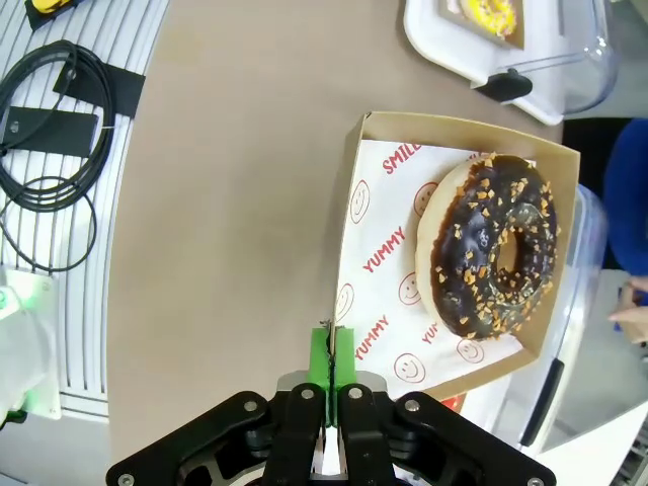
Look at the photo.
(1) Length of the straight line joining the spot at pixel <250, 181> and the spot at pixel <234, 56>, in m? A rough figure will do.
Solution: 0.13 m
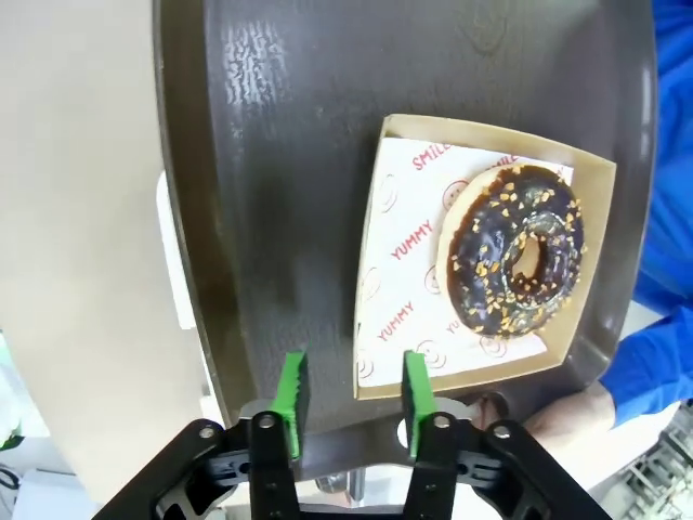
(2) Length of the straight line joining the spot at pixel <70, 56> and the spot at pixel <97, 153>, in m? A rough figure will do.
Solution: 0.11 m
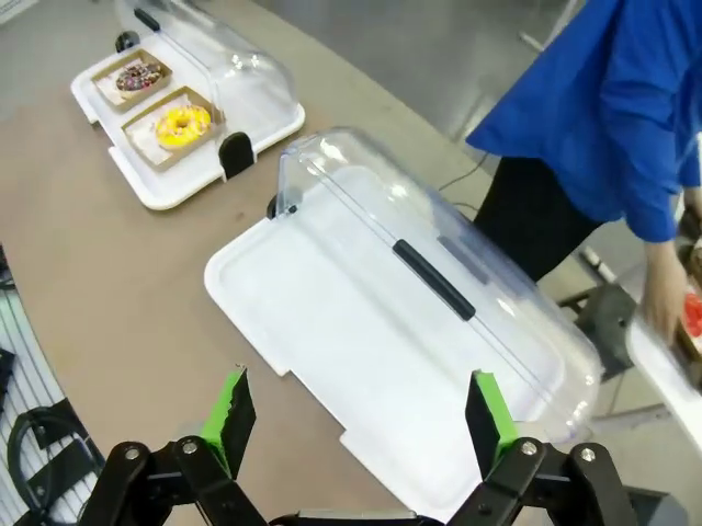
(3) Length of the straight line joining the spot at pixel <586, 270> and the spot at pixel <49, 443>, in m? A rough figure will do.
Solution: 2.24 m
